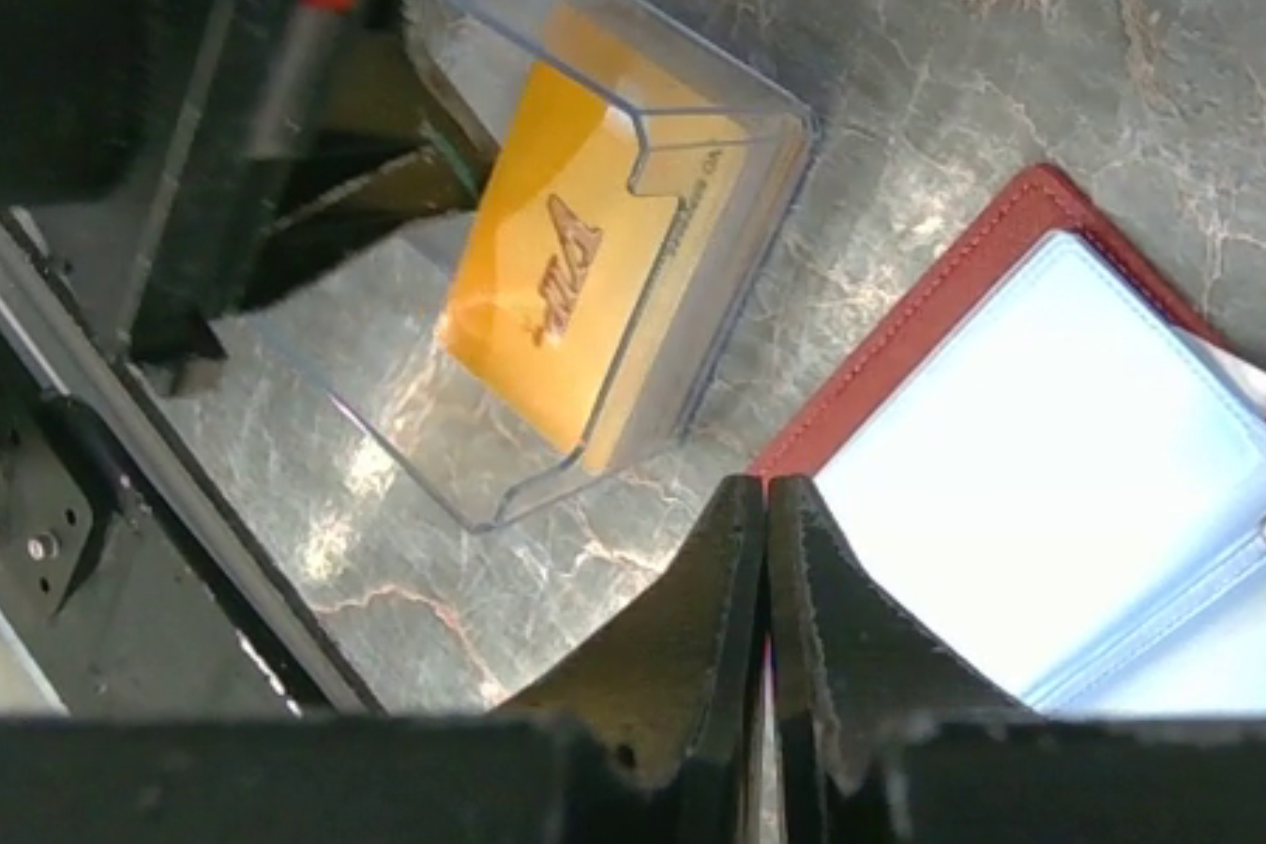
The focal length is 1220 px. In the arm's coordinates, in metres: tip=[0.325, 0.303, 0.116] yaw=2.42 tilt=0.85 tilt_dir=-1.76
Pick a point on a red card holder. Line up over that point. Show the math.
Red card holder: at (1045, 206)
Where the gripper would land: (1028, 371)
Error right in the image ≈ 0.000 m
Error up in the image ≈ 0.030 m
Image right, in the arm's axes = (cos(yaw), sin(yaw)) = (cos(2.42), sin(2.42)) = (-0.751, 0.661)
Image up, in the arm's axes = (-sin(yaw), cos(yaw)) = (-0.661, -0.751)
Move = error right · image right + error up · image up = 0.000 · (-0.751, 0.661) + 0.030 · (-0.661, -0.751) = (-0.020, -0.023) m
New position = tip + move = (0.325, 0.303) + (-0.020, -0.023) = (0.305, 0.280) m
Distance to move = √((-0.020)² + (-0.023)²) = 0.030 m
Already lined up (within 0.02 m)? 0.030 ≥ 0.02, so no
